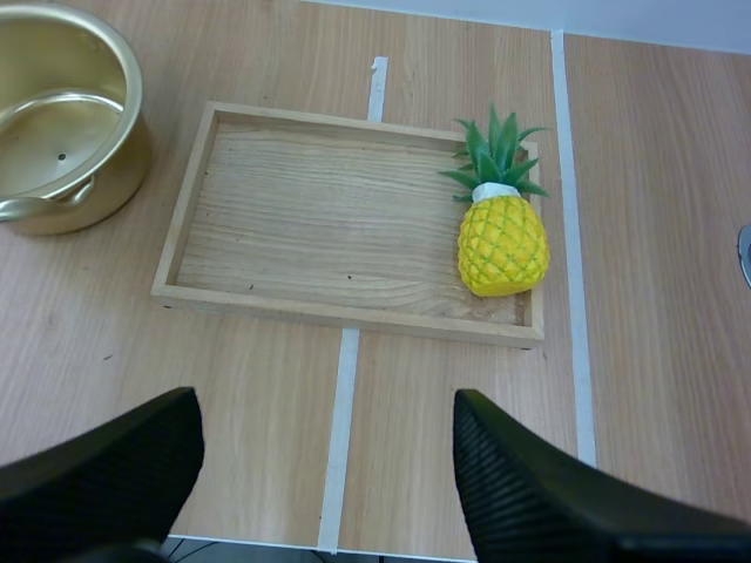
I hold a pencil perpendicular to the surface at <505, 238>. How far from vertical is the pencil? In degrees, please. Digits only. 14
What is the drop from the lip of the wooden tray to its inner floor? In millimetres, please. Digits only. 16
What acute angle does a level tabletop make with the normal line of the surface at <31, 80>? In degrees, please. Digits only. 18
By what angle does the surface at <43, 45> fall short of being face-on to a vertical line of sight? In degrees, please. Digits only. 84
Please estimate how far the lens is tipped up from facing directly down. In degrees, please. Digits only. 20
